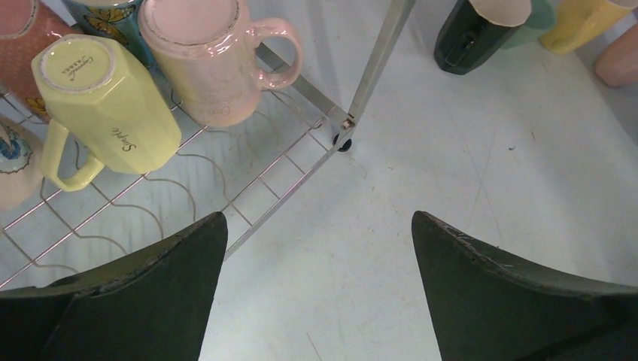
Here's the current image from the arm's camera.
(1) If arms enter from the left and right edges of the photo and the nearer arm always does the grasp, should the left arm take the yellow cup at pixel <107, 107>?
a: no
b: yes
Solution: b
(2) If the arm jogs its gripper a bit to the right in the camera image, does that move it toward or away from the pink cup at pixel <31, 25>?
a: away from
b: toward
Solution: a
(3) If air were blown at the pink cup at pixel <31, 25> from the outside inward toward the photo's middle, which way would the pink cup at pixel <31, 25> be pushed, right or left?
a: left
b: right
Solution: b
